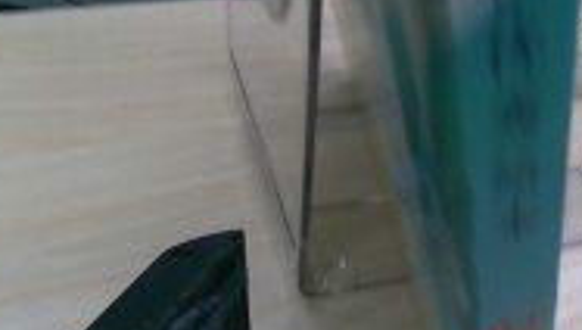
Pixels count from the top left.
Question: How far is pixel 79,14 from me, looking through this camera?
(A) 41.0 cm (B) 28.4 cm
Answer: (A)

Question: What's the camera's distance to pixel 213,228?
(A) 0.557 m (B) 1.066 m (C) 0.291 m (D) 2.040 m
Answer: (C)

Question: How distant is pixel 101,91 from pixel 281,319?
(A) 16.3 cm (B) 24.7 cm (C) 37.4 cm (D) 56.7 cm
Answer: (A)

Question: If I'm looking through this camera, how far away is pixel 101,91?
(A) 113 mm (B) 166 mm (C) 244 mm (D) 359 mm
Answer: (D)

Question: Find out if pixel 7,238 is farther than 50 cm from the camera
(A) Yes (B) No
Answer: (B)

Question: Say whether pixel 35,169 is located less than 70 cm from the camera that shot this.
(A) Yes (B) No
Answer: (A)

